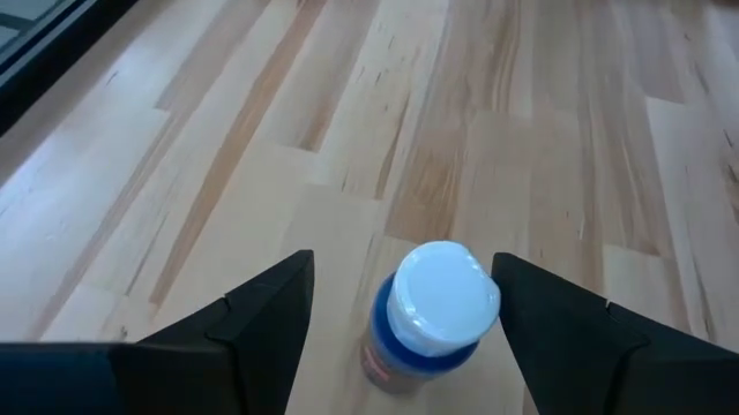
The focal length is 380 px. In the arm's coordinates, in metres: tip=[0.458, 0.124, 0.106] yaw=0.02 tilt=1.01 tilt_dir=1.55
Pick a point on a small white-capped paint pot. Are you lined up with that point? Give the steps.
Small white-capped paint pot: pixel (437, 300)
Where the gripper would land, going straight down: (406, 275)
Error right in the picture ≈ 0.005 m
Error up in the picture ≈ -0.014 m
Picture right, in the arm's axes = (cos(yaw), sin(yaw)) = (cos(0.02), sin(0.02)) = (1.000, 0.020)
Picture up, in the arm's axes = (-sin(yaw), cos(yaw)) = (-0.020, 1.000)
Move = error right × picture right + error up × picture up = 0.005 × (1.000, 0.020) + (-0.014) × (-0.020, 1.000) = (0.005, -0.014) m
New position = tip + move = (0.458, 0.124) + (0.005, -0.014) = (0.463, 0.110) m
Length of the move = √(0.005² + (-0.014)²) = 0.015 m
Lined up (within 0.02 m)? 0.015 < 0.02, so yes
